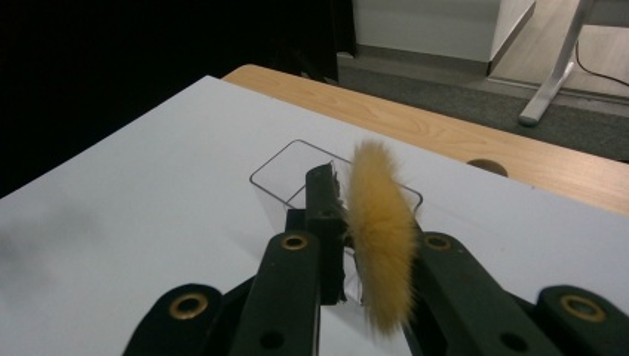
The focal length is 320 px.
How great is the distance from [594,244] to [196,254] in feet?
1.243

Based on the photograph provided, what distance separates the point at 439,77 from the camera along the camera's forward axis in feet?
5.487

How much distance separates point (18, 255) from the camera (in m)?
0.398

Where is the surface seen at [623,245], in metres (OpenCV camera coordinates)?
(0.264, 0.058, 0.274)

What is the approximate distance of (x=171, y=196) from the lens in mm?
423

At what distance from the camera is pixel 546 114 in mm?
1353

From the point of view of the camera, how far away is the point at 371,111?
20.06 inches

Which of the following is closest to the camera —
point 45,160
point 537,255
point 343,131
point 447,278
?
point 447,278

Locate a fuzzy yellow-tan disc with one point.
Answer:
[381, 223]

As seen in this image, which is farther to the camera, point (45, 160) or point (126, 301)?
point (45, 160)

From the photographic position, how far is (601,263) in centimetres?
26.7

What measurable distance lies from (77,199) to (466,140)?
54.3 cm

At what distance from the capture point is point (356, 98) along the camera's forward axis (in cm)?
54.2

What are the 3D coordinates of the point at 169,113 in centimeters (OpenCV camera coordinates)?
(-25.9, -11.5, 57.7)

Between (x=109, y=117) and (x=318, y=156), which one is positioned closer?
(x=318, y=156)

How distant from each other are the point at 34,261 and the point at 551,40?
2273 millimetres

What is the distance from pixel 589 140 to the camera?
1219mm

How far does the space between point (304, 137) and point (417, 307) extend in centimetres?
40.0
